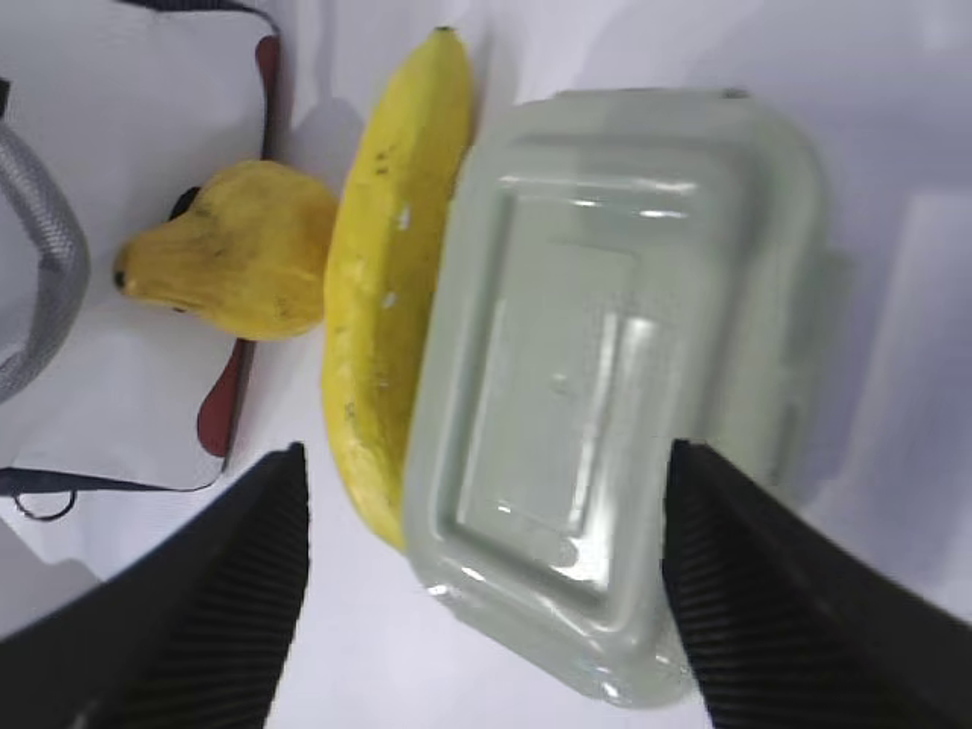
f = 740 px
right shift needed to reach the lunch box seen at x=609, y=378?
Yes.
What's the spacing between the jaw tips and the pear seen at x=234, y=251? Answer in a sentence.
From the fingertips, the distance to the pear seen at x=234, y=251 comes to 19.4 cm.
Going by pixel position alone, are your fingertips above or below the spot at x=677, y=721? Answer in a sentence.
The fingertips appear above the spot at x=677, y=721 in the photo.
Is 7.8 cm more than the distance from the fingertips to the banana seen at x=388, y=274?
No.
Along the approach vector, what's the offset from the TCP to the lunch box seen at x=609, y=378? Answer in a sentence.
Along where the gripper points, the separation between its tips and the lunch box seen at x=609, y=378 is 5.2 cm.
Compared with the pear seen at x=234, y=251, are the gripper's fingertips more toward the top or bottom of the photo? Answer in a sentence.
The gripper's fingertips are nearer the bottom of the photo than the pear seen at x=234, y=251.
